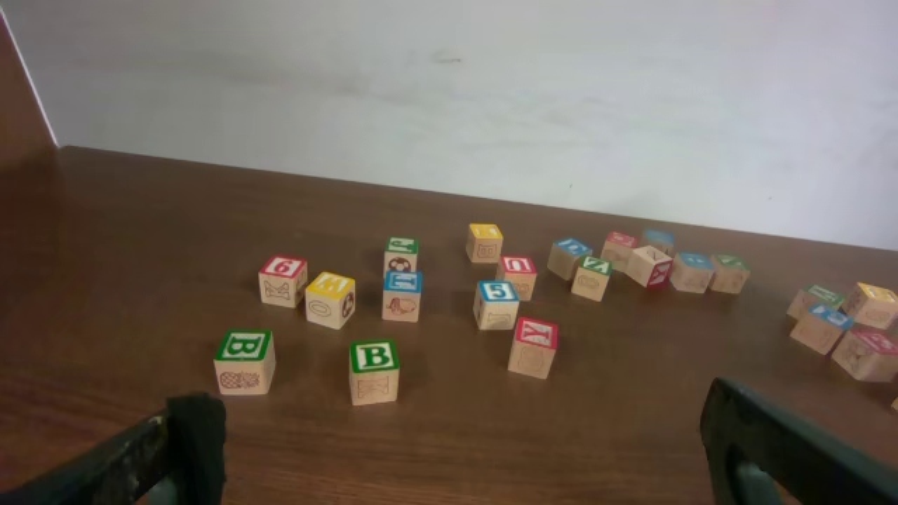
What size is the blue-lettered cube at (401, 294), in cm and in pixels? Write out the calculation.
True size ≈ 4.0 cm
Edge pixels: (400, 321), (403, 272)
Size in pixels = sqrt((403 - 400)^2 + (321 - 272)^2) = 49 px
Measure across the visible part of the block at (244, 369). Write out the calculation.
True size ≈ 4.1 cm
Edge pixels: (244, 330), (244, 394)
Size in pixels = 394 - 330 = 64 px
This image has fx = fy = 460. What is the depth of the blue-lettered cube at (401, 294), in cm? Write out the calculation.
Distance = focal length * true size / size in pixels = 460 * 4.0 / 49 = 37.6 cm
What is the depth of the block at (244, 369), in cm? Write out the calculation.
Distance = focal length * true size / size in pixels = 460 * 4.1 / 64 = 29.5 cm
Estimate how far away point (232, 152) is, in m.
0.610
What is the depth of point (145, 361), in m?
0.311
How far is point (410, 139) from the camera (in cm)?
58.8
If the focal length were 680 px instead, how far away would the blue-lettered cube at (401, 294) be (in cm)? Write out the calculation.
Distance = focal length * true size / size in pixels = 680 * 4.0 / 49 = 55.5 cm
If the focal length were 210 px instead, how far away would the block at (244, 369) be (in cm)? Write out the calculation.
Distance = focal length * true size / size in pixels = 210 * 4.1 / 64 = 13.5 cm
